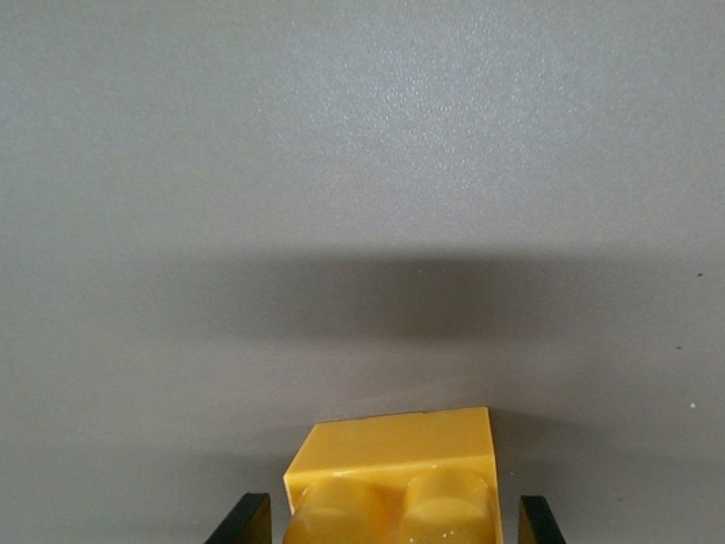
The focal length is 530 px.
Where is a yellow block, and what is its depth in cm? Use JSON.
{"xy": [401, 484], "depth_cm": 15.3}
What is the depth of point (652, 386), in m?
0.181
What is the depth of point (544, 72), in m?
0.160
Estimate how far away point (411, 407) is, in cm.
18.5
